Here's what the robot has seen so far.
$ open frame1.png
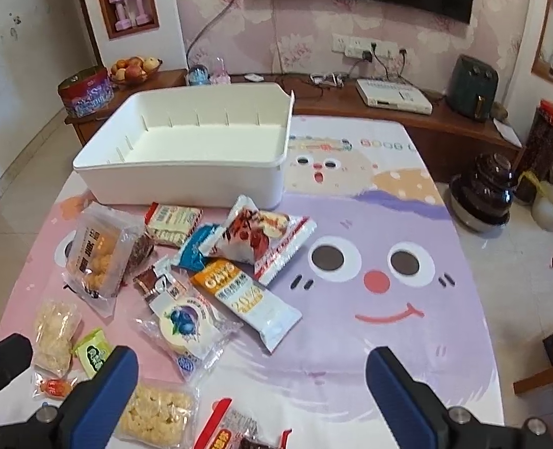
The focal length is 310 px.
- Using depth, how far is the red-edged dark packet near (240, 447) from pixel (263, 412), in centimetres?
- 4.3cm
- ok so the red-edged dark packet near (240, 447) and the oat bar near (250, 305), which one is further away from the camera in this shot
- the oat bar
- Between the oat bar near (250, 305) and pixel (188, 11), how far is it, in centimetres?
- 153.4cm
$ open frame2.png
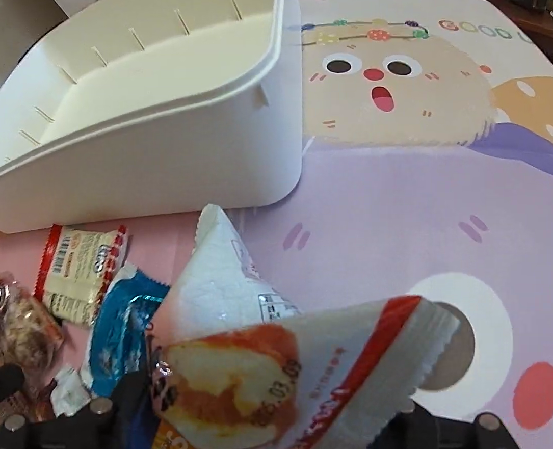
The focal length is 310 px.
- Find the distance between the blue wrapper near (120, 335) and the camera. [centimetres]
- 12.6cm
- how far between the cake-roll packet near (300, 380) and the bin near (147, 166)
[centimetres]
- 10.4cm
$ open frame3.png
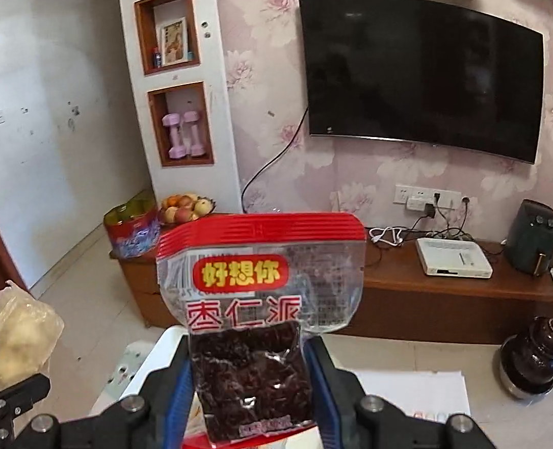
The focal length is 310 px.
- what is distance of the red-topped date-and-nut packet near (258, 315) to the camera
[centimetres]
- 10.6cm
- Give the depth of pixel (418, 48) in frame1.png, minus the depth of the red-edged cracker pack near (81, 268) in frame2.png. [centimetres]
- 114.8cm
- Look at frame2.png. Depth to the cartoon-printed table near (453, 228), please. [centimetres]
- 13.8cm
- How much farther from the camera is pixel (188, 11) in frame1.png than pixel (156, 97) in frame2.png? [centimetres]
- 100.4cm
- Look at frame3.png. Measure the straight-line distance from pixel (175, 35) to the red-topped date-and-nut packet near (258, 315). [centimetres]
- 146.3cm
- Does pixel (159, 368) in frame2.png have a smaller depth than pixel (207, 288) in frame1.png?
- yep
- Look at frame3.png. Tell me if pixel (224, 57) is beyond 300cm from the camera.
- nope
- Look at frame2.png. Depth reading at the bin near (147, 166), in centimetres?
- 12.3cm
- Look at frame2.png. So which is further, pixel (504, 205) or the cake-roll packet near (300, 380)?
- pixel (504, 205)
